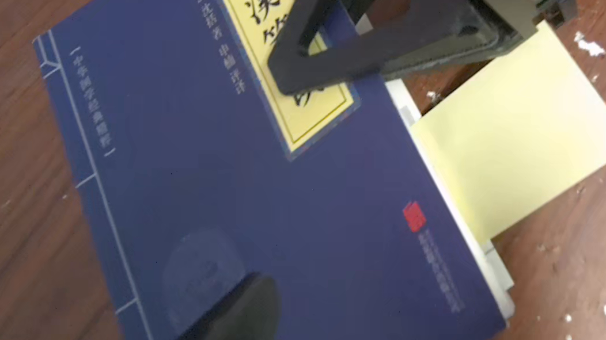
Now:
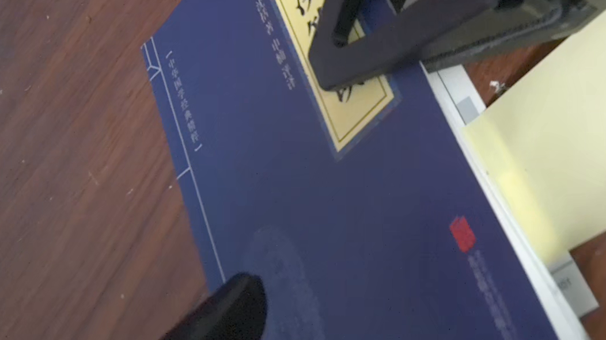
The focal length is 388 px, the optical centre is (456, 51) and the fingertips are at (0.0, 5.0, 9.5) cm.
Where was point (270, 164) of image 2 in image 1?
[202, 166]
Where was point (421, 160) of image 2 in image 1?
[374, 155]
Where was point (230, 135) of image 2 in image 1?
[152, 136]
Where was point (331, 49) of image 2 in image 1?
[295, 57]
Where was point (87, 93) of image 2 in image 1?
out of view
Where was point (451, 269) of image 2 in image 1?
[401, 247]
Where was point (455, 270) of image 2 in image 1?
[405, 247]
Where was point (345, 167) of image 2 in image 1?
[299, 166]
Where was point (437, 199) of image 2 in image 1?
[390, 190]
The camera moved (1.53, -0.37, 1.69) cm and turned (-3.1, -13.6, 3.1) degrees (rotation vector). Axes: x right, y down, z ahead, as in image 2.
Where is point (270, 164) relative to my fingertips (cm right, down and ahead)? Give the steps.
In image 1: (202, 166)
Lens distortion: small
With the camera's turn undone = (202, 166) rotated by (3.1, 13.6, -3.1) degrees = (325, 142)
Shift in x = 325 - 270 = 55 px
Pixels from centre = 325 - 456 = -131 px
Depth = (focal length · move right - pixels from centre · move ahead) / shift = (388 · 1.53 - (-131) · 1.69) / 55 = (593.64 - (-221.39)) / 55 = 815.03 / 55 = 14.8 cm
Right of the camera ≈ -7.1 cm
Down from the camera ≈ 4.1 cm
Offset = (right, down, depth) - fingertips = (-7.1, 4.1, 14.8) - (0.0, 5.0, 9.5) = (-7.1, -0.9, 5.3) cm
Would the fingertips close on that exact spot? no
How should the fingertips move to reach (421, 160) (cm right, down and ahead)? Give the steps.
In image 1: (374, 155)
Lens distortion: small
With the camera's turn undone = (374, 155) rotated by (3.1, 13.6, -3.1) degrees = (473, 133)
Shift in x = 473 - 421 = 52 px
Pixels from centre = 473 - 456 = 17 px
Depth = (focal length · move right - pixels from centre · move ahead) / shift = (388 · 1.53 - 17 · 1.69) / 52 = (593.64 - 28.73) / 52 = 564.91 / 52 = 10.9 cm
Right of the camera ≈ -1.0 cm
Down from the camera ≈ 2.9 cm
Offset = (right, down, depth) - fingertips = (-1.0, 2.9, 10.9) - (0.0, 5.0, 9.5) = (-1.0, -2.1, 1.4) cm
Would the fingertips close on that exact spot? no
